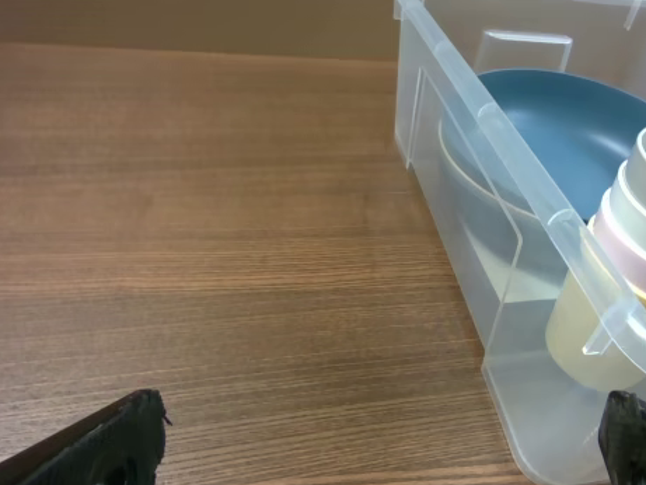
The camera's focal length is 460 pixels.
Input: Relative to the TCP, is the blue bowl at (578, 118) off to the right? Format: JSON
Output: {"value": true}
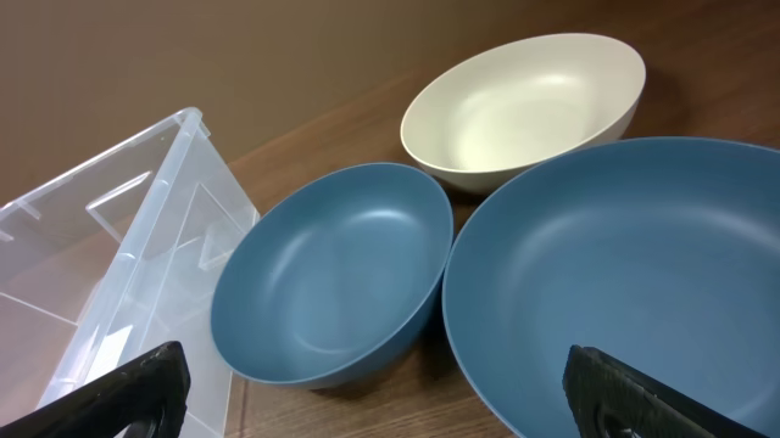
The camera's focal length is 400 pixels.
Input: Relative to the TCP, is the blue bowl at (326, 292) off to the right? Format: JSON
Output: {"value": false}
